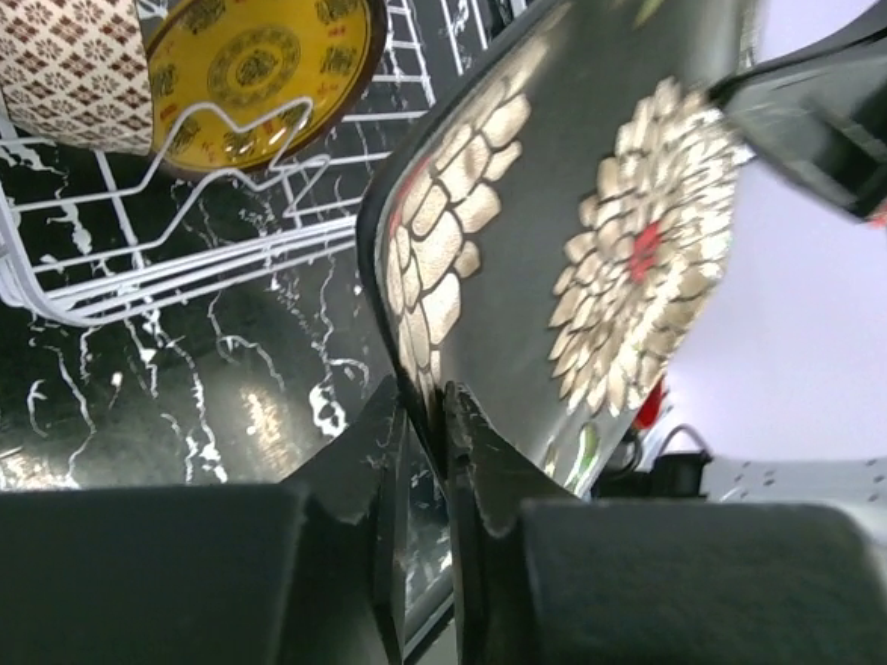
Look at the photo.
Measured against the yellow plate at (289, 26), the beige bowl at (43, 3) falls to the left in the image.
To avoid the rack at (147, 271), the gripper should sidestep right.
the depth move for the beige bowl at (43, 3) to reach the yellow plate at (289, 26), relative to the camera, is farther
